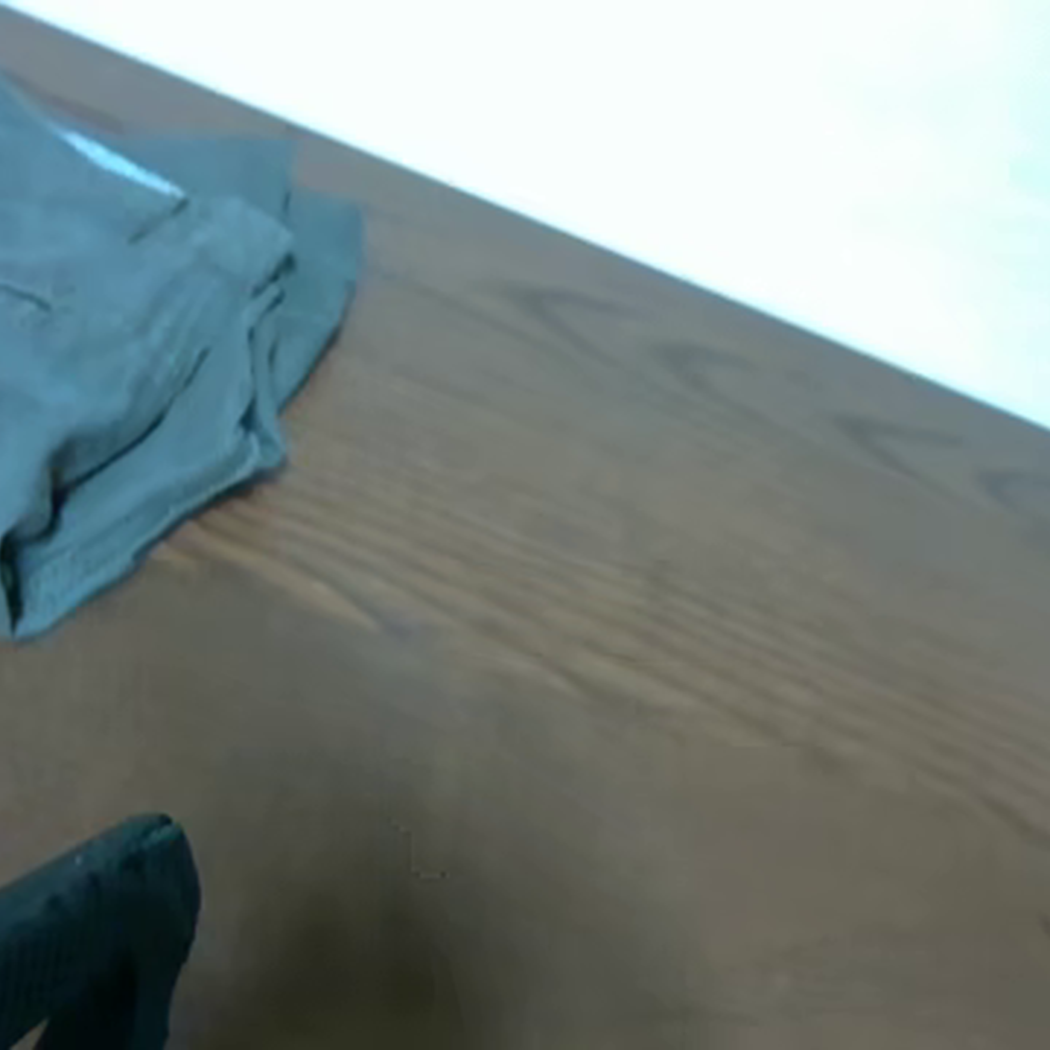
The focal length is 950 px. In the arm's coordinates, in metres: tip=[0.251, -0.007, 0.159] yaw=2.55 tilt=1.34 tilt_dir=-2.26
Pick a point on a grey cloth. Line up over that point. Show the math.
Grey cloth: pixel (16, 333)
Going straight down, the gripper lands: below the picture
Offset right in the picture ≈ -0.170 m
Offset up in the picture ≈ 0.235 m
Picture right, in the arm's axes = (cos(yaw), sin(yaw)) = (cos(2.55), sin(2.55)) = (-0.830, 0.558)
Picture up, in the arm's axes = (-sin(yaw), cos(yaw)) = (-0.558, -0.830)
Move = offset right × picture right + offset up × picture up = -0.170 × (-0.830, 0.558) + 0.235 × (-0.558, -0.830) = (0.010, -0.290) m
Goal = tip + move = (0.251, -0.007) + (0.010, -0.290) = (0.261, -0.297) m
Length of the move = √(0.010² + (-0.290)²) = 0.290 m
Lined up before moving (within 0.02 m)? 0.290 ≥ 0.02, so no
